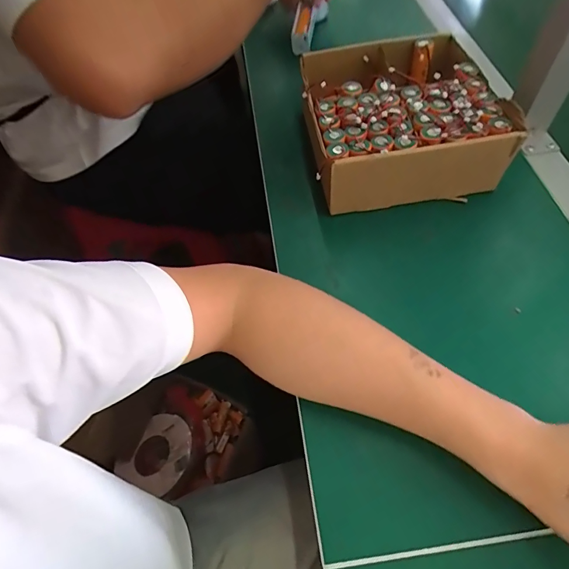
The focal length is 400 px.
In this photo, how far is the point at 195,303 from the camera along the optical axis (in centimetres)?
30.7

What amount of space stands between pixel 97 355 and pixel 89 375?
13 mm

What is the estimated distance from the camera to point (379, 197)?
404mm

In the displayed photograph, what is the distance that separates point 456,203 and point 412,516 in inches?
11.81

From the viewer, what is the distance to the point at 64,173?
0.59m

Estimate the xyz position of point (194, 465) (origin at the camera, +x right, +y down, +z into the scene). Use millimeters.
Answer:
(-187, 377, 825)

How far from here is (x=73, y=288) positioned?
23.5 centimetres

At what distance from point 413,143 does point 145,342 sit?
0.942 ft

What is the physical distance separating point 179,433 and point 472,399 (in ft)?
2.24

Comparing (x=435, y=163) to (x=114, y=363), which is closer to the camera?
(x=114, y=363)

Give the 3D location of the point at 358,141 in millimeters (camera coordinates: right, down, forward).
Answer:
(69, -135, 372)

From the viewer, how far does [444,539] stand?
268mm

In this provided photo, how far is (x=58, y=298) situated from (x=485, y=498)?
29.9cm

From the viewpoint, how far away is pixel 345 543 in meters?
0.28

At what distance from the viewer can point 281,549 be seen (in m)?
0.39

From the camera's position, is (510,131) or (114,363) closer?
(114,363)

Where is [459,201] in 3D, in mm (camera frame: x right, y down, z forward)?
(184, -87, 417)

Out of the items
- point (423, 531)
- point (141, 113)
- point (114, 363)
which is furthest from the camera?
point (141, 113)

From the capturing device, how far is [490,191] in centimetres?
41.6

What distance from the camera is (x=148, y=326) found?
262 mm

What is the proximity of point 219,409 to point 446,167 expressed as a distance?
0.71 metres

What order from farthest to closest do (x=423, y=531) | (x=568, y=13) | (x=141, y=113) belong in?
1. (x=141, y=113)
2. (x=568, y=13)
3. (x=423, y=531)
